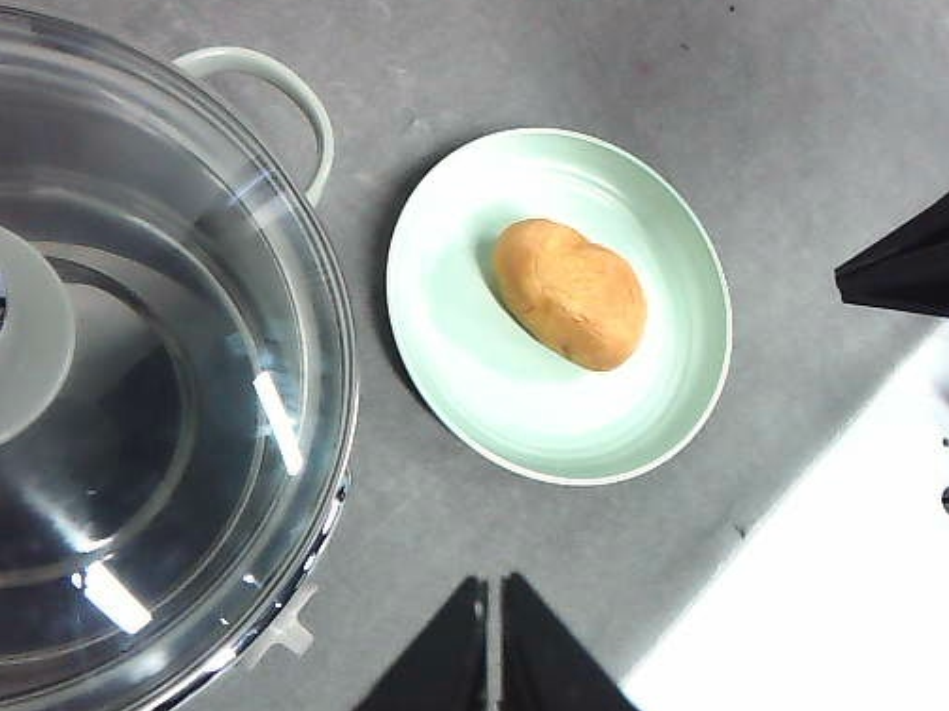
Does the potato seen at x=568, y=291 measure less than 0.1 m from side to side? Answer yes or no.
Yes.

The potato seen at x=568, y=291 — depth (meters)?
0.442 m.

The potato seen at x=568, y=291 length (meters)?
0.093 m.

